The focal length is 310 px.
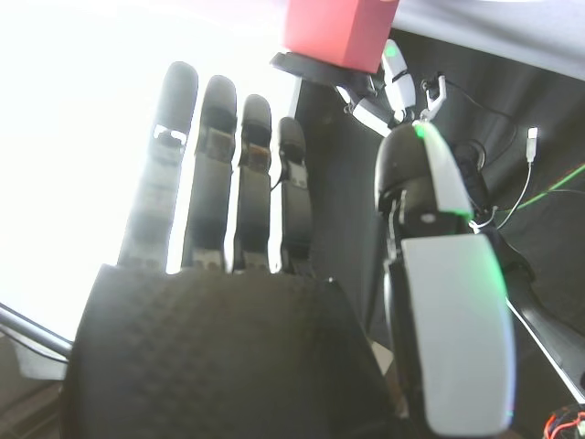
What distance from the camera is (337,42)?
15.36 inches

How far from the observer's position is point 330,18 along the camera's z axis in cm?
39.4

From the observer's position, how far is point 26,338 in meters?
0.380
